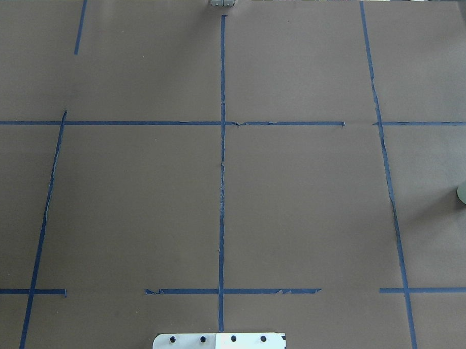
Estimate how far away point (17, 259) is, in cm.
77.1
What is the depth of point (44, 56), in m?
0.971
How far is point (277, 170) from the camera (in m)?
0.854
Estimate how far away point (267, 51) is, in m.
0.978
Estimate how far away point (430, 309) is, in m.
0.748
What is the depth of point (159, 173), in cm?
85.2
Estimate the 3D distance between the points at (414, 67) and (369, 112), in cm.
20.1
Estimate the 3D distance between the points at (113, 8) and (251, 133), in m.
0.555
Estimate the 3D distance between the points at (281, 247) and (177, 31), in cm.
64.9
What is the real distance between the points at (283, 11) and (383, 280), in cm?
76.0
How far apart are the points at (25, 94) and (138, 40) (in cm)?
32.9
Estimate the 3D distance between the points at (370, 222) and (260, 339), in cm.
35.5
